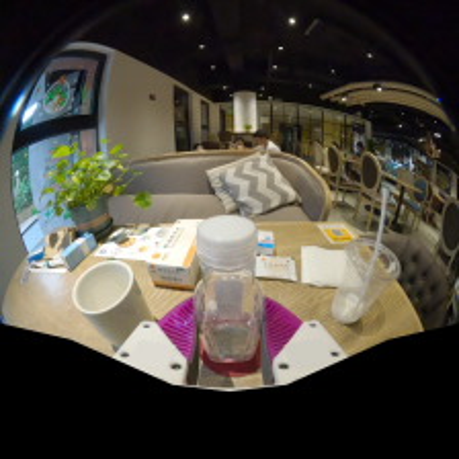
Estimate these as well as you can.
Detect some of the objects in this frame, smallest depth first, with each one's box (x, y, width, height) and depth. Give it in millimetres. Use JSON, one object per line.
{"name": "clear plastic cup", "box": [332, 238, 68, 86], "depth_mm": 163}
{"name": "white cup", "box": [72, 260, 82, 88], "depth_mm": 186}
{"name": "white cardboard box", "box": [145, 219, 54, 70], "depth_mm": 258}
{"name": "white napkin", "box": [301, 246, 45, 41], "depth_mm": 312}
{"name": "white cardboard box", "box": [256, 232, 19, 24], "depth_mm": 373}
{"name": "gray zigzag pillow", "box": [219, 154, 80, 63], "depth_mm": 1054}
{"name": "gray sofa", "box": [109, 150, 221, 75], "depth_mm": 1336}
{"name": "wooden chair", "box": [352, 152, 43, 80], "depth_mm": 1680}
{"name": "wooden chair", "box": [328, 145, 33, 62], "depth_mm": 2256}
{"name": "wooden chair", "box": [311, 141, 19, 39], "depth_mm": 3121}
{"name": "wooden chair", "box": [201, 139, 20, 11], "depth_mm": 3433}
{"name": "wooden chair", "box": [219, 131, 13, 19], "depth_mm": 3928}

